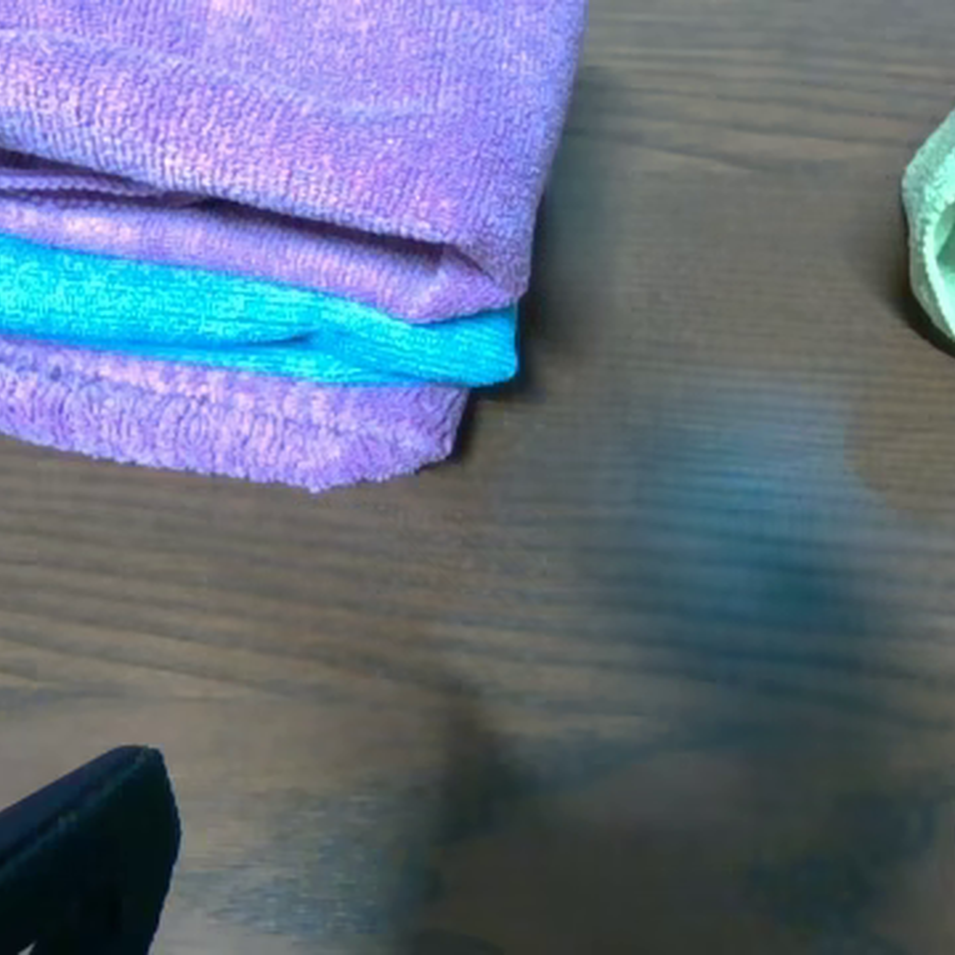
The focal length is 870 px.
the cloth seen at (290, 141) offset left or right of the jaws (m; positive means right):
-0.049
Image vertical correction to aim the gripper at the cloth seen at (290, 141):
up
the cloth seen at (290, 141) camera distance (m):
0.161
